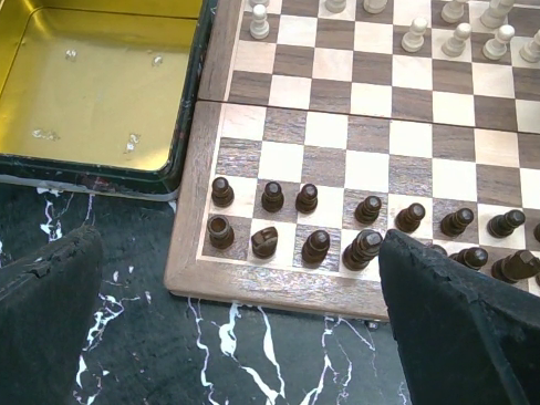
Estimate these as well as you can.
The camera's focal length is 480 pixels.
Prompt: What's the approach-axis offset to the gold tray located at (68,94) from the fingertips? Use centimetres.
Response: approximately 22.8cm

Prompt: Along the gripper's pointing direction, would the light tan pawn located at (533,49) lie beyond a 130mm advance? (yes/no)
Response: yes

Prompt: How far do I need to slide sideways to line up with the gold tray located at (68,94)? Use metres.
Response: left: 0.147m

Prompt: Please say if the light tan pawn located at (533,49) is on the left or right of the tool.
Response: right

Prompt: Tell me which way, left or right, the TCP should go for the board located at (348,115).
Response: right

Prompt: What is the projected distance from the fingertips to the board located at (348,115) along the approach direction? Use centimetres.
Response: approximately 18.4cm

